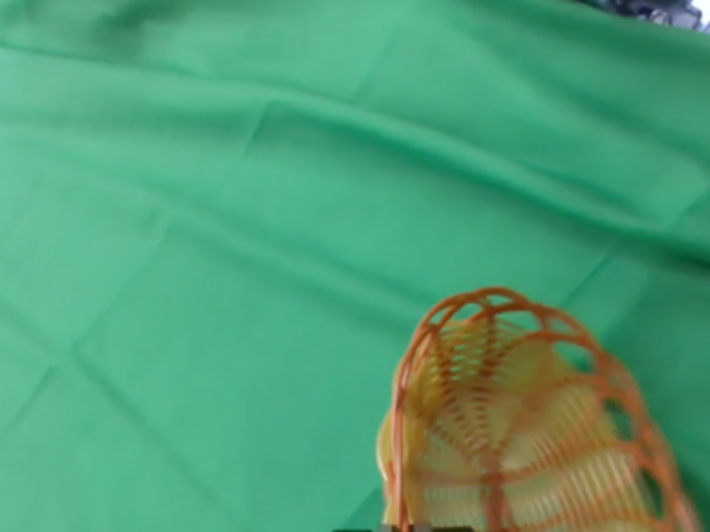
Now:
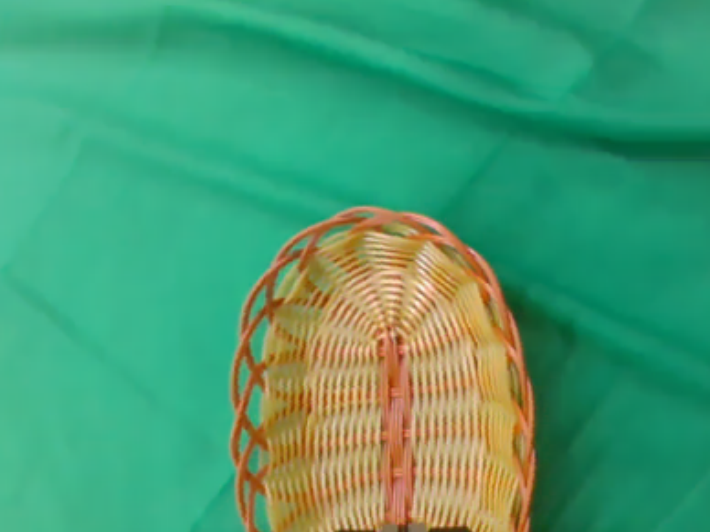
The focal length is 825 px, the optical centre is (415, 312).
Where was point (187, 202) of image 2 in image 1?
[269, 295]
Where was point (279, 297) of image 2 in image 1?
moved
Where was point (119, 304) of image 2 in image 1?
[186, 395]
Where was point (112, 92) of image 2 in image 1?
[206, 180]
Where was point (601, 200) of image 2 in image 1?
out of view
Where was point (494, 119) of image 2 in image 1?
[600, 237]
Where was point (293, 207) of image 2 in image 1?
[379, 309]
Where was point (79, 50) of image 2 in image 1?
[178, 137]
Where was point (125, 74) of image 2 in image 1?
[221, 163]
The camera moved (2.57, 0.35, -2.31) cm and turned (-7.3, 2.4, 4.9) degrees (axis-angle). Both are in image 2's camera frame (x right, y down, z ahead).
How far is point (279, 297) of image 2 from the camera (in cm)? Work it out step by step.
Same point in image 1: it moved, so can't triangulate
Depth ≈ 42.7 cm
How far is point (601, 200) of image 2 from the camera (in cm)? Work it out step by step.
Same point in image 1: out of view, so can't triangulate
Depth ≈ 38.7 cm
